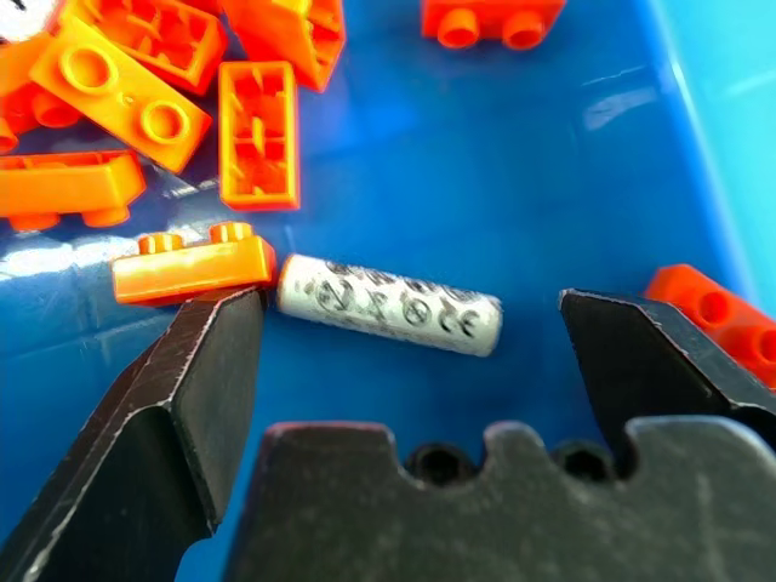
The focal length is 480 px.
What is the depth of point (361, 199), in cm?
11.6
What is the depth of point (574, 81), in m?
0.116
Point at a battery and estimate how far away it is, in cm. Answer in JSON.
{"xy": [343, 296], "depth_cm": 10.2}
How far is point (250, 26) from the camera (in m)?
0.101
